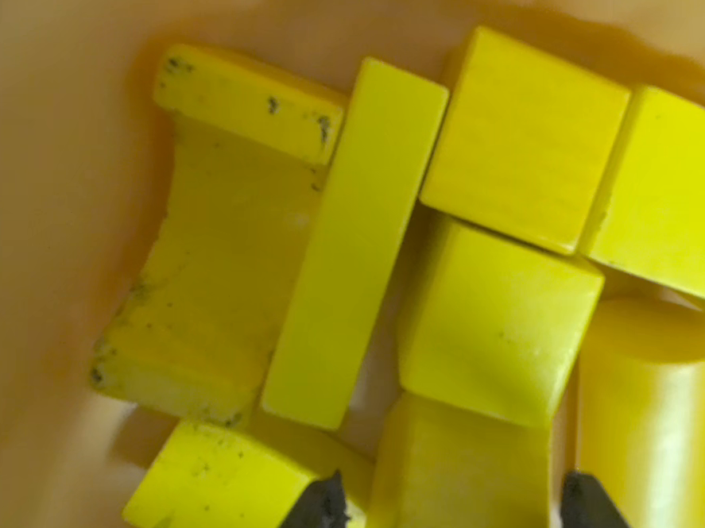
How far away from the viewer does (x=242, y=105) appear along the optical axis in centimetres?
8.6

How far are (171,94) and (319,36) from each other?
3.6 centimetres

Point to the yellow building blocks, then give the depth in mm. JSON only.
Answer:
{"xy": [523, 141], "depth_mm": 85}

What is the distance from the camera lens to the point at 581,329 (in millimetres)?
94

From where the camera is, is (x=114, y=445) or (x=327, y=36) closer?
(x=327, y=36)

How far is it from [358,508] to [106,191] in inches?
3.06

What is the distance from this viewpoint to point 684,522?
0.345 feet

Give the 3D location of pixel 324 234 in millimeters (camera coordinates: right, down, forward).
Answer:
(-4, -5, 92)

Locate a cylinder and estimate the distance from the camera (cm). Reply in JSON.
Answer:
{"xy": [650, 414], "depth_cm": 9.9}

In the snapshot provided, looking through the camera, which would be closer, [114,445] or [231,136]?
[231,136]

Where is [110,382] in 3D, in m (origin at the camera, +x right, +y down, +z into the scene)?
(-0.040, 0.018, 0.103)

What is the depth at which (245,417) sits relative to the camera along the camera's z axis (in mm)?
104

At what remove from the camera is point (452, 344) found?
9.6cm

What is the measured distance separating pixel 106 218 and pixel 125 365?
0.02 m

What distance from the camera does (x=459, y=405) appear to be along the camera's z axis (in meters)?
0.10

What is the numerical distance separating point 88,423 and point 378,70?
0.10m

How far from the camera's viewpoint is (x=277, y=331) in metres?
0.10

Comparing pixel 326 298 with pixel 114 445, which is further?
pixel 114 445

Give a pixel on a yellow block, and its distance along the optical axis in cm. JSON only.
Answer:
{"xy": [457, 497], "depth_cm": 9.8}

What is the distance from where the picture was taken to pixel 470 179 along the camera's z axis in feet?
0.29
